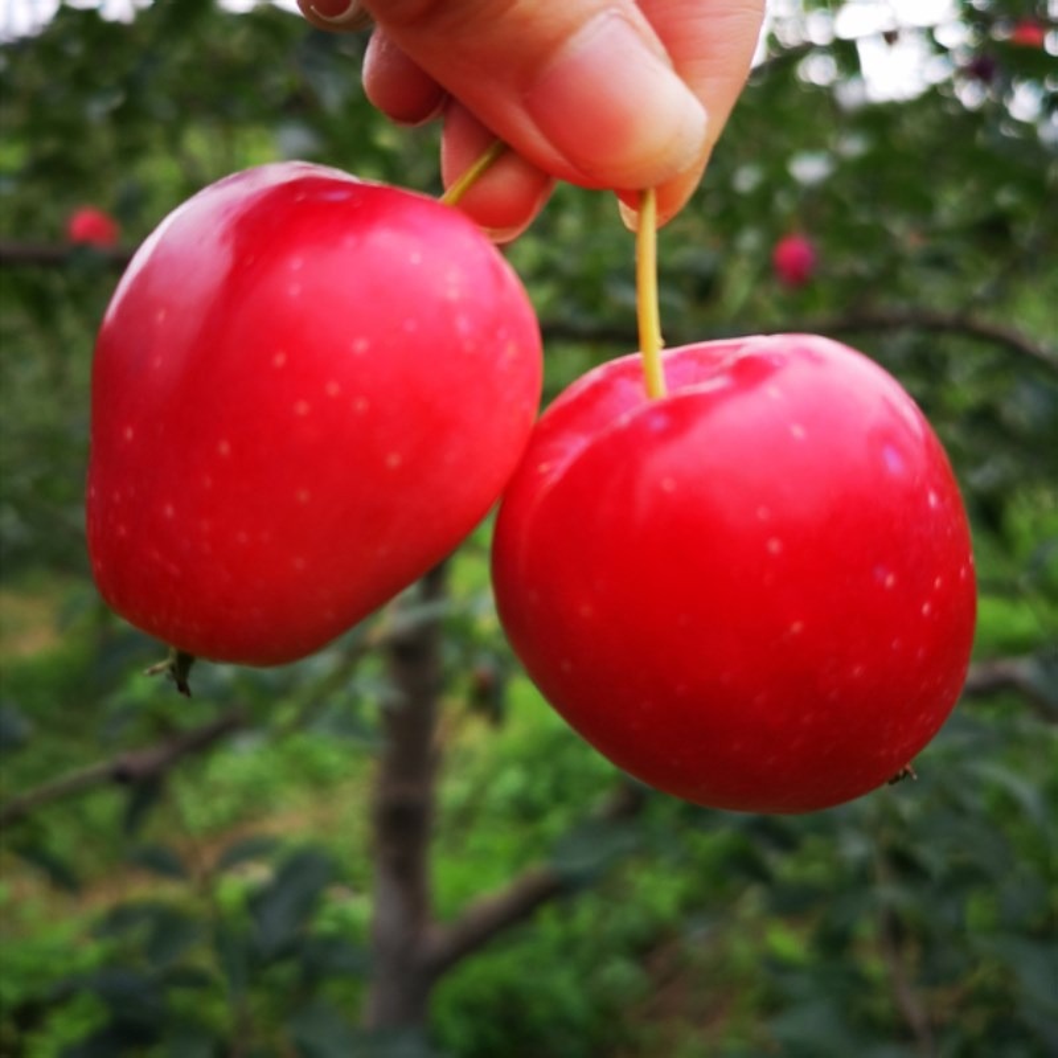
Input: Tell me if the red apple at 298,409 is wider than 2 cm. Return JSON.
Output: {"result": true}
Input: The pair of red apple at 610,515: how long? Answer in centimeters. Return JSON.
Output: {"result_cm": 9.7}
Input: What's the apple stem at 650,294's width? Answer in centimeters. Return JSON.
Output: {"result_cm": 0.2}
